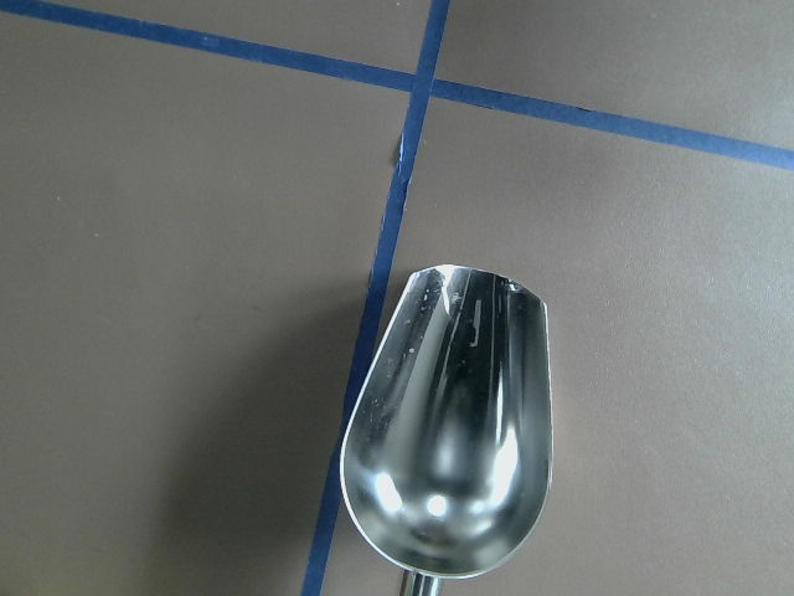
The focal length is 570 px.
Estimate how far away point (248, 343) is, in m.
0.309
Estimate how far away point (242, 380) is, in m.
0.308
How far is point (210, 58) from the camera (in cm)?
31.5
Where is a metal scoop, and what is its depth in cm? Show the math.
Position in the image: (448, 443)
Opposite edges: (346, 430), (551, 430)
Size in the image = 551 - 346 = 205 px
Actual size ≈ 9.8 cm
Depth = focal length * actual size / size in the image = 570 * 9.8 / 205 = 27.2 cm
